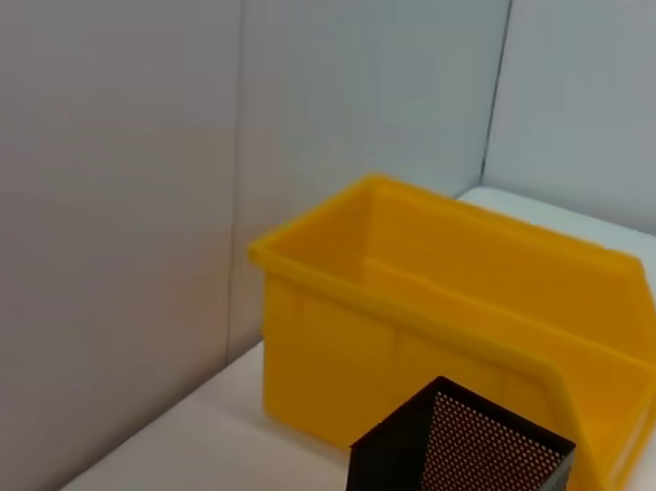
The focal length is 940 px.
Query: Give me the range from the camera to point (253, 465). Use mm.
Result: It's about 546 mm away.
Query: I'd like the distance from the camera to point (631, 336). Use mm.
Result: 558 mm or so.
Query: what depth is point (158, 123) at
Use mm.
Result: Looks like 497 mm.
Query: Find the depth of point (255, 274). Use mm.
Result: That's 633 mm.
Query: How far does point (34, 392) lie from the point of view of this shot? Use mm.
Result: I'd estimate 486 mm.
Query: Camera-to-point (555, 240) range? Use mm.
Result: 563 mm or so.
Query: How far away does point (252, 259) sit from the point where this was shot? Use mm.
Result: Somewhere near 520 mm.
